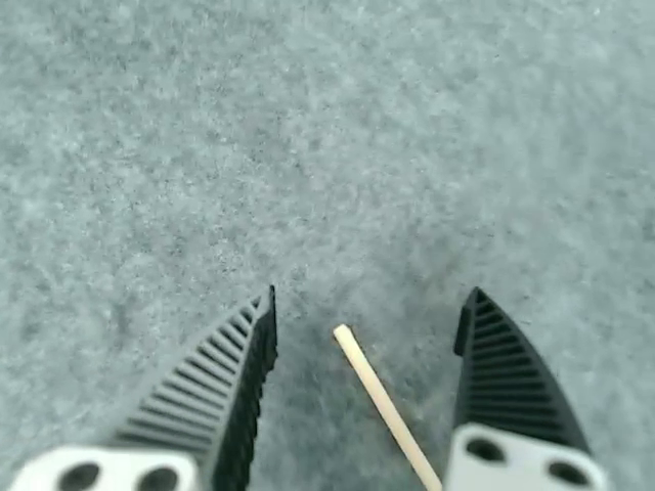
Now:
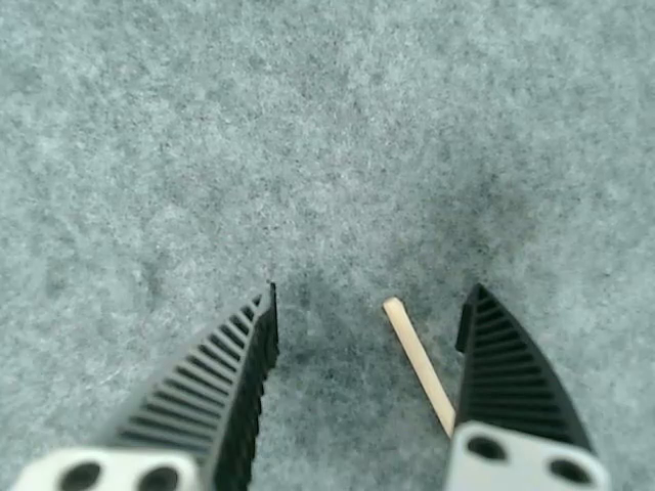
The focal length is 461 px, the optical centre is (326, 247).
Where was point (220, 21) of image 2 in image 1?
[183, 105]
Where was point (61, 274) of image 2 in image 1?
[36, 318]
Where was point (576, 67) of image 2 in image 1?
[474, 132]
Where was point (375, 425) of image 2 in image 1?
[335, 448]
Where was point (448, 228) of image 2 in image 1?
[385, 263]
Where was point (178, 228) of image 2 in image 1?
[146, 272]
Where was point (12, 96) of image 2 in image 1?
[3, 167]
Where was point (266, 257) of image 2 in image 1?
[226, 295]
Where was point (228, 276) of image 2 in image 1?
[192, 314]
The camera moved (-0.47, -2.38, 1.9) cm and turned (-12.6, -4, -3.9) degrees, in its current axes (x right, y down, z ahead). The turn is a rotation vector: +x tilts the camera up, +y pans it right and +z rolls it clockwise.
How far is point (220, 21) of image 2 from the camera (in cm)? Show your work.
Match in image 1: (183, 105)
Lens distortion: small
Corrected for the turn = (183, 105) rotated by (12.6, 4, 3.9) degrees = (219, -21)
Parallax in y = -21 − 21 = -42 px
Pixels from centre = -21 − 247 = -268 px
Depth = (focal length × move down − pixels from centre × move ahead) ÷ parallax = (461 × (-2.38) − (-268) × 1.9) ÷ (-42) = (-1097.18 − (-509.2)) ÷ (-42) = -587.98 ÷ (-42) = 14.0 cm
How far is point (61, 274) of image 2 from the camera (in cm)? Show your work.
Match in image 1: (36, 318)
Lens distortion: small
Corrected for the turn = (36, 318) rotated by (12.6, 4, 3.9) degrees = (80, 197)
Parallax in y = 197 − 274 = -77 px
Pixels from centre = 197 − 247 = -50 px
Depth = (focal length × move down − pixels from centre × move ahead) ÷ parallax = (461 × (-2.38) − (-50) × 1.9) ÷ (-77) = (-1097.18 − (-95)) ÷ (-77) = -1002.18 ÷ (-77) = 13.0 cm
